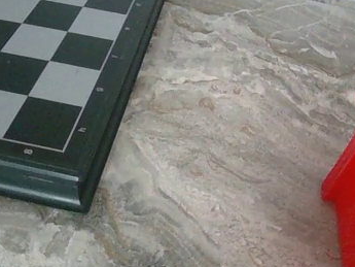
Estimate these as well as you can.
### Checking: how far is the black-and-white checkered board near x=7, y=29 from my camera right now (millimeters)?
Roughly 324 millimeters

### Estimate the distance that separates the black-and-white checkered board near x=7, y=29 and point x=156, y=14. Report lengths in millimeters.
Roughly 152 millimeters

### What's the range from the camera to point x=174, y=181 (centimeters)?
Roughly 29.4 centimeters

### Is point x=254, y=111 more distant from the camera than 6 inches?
Yes

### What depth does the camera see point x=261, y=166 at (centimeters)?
Roughly 31.2 centimeters

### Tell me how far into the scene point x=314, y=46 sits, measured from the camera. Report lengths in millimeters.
Roughly 425 millimeters

